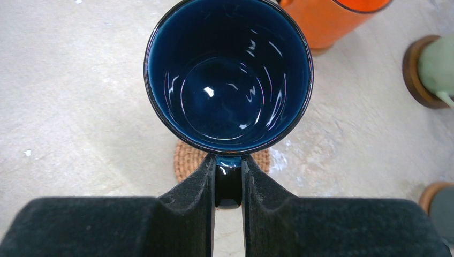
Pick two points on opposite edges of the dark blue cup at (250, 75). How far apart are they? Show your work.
Actual size ≈ 8.8 cm
Edges: (169, 128), (305, 40)
Size in pixels = √((305 − 169)² + (128 − 40)²) = 162 px
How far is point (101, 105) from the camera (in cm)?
23.9
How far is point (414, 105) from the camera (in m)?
0.329
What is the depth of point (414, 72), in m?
0.322
